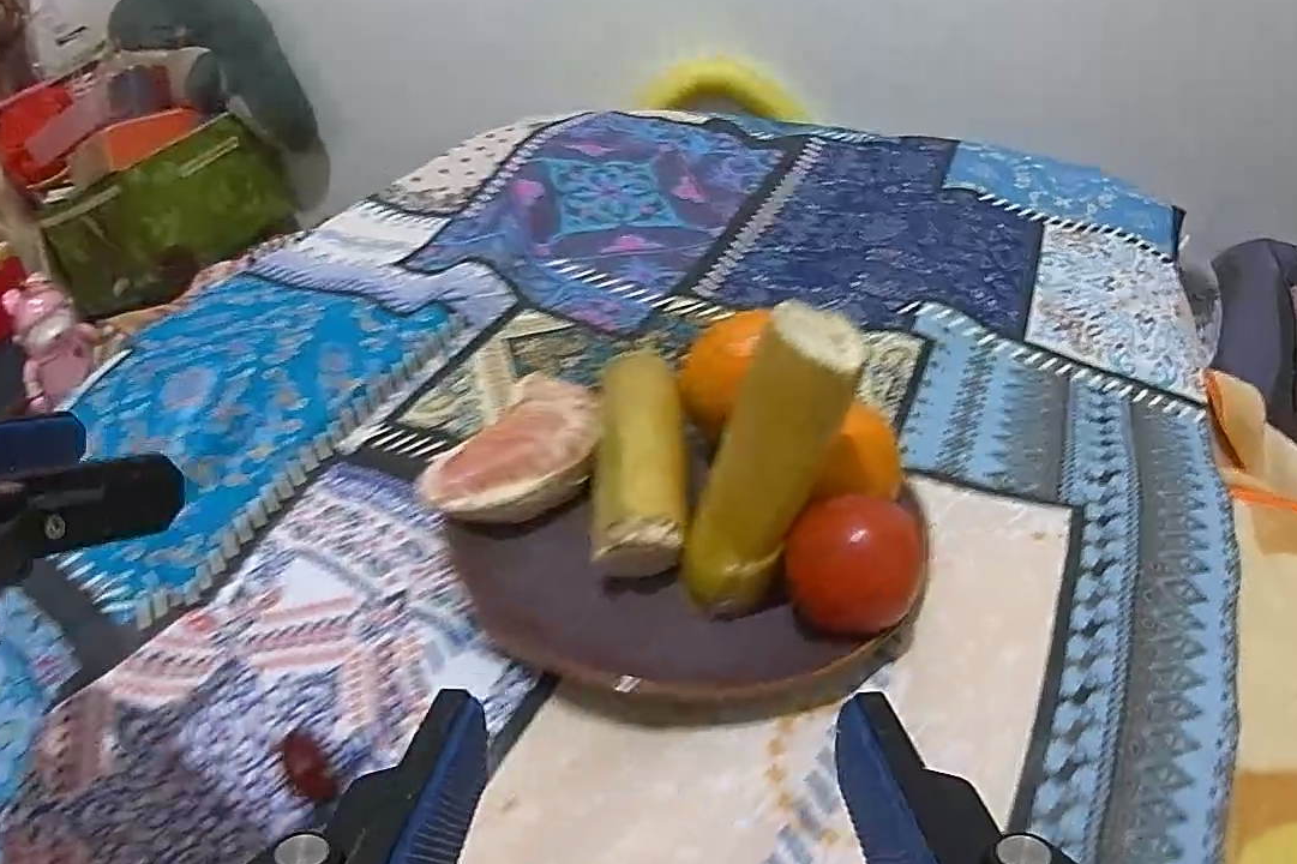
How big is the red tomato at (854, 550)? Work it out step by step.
True span ≈ 4.6 cm
Edge pixels: (854, 495), (854, 634)
Span in the image = 634 - 495 = 139 px
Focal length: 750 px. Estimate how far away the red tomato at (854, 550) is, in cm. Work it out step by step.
Depth = focal length × true span / span in the image = 750 × 4.6 / 139 = 24.8 cm
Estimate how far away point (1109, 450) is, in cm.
32.1
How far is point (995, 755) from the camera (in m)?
0.23
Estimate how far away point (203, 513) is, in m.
0.33
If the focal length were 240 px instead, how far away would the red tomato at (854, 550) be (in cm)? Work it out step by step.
Depth = focal length × true span / span in the image = 240 × 4.6 / 139 = 7.9 cm
